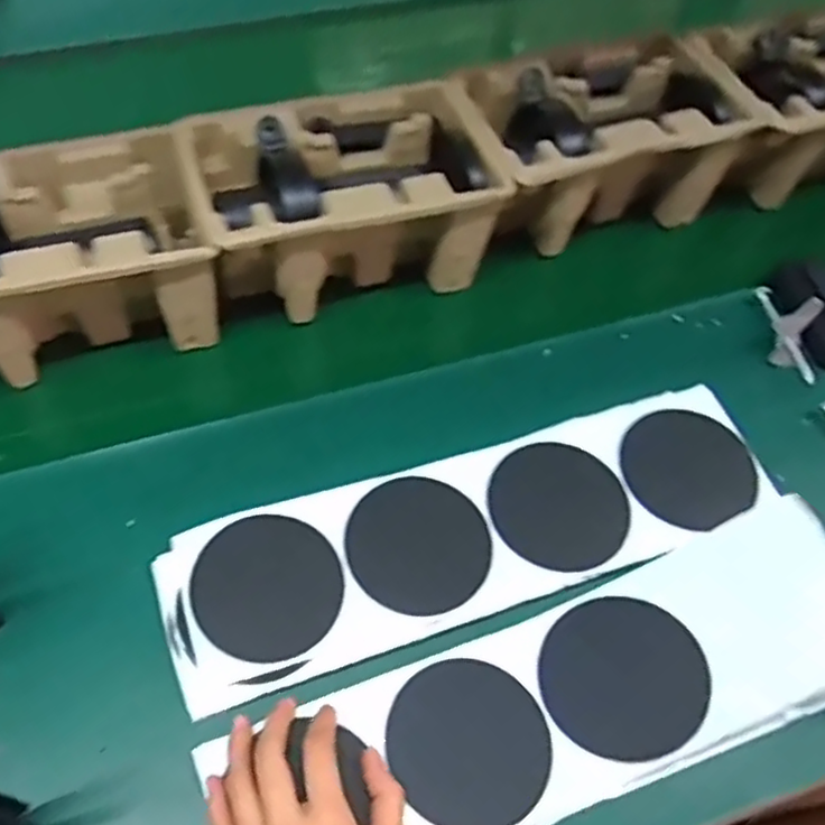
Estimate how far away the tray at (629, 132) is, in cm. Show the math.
Edges: (507, 166), (752, 108)
True span: about 22.1 cm
Span in pixels = sqrt((752 - 507)^2 + (166 - 108)^2) = 252 px
Focal length: about 760 px
Distance = focal length * true span / span in pixels = 760 * 22.1 / 252 = 66.7 cm
